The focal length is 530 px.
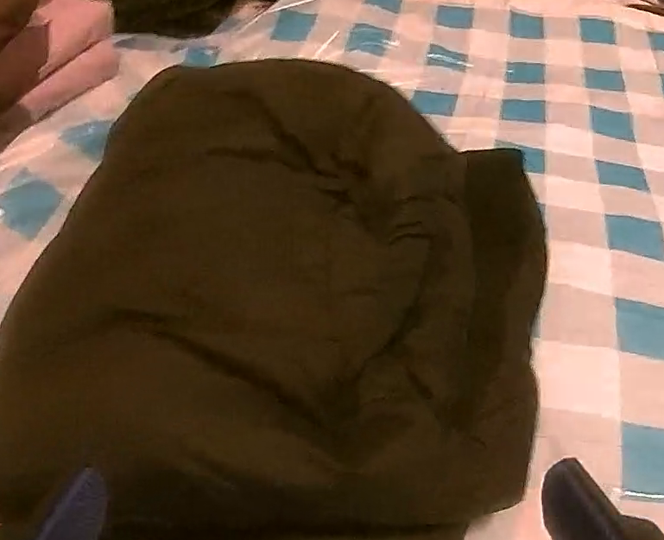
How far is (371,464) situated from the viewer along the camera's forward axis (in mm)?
140

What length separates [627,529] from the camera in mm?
73

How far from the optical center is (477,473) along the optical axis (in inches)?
5.78

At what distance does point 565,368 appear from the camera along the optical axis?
0.198 metres

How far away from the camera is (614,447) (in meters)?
0.169

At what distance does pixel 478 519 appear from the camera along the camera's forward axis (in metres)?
0.153

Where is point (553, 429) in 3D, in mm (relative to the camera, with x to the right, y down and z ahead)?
(82, 58, 178)

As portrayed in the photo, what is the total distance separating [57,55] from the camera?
339mm

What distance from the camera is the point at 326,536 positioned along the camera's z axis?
0.139m

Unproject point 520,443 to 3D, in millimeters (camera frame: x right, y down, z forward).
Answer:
(61, 55, 157)

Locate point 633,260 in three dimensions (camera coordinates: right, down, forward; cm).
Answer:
(15.3, -0.8, 23.9)

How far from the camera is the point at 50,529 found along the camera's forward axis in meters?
0.079
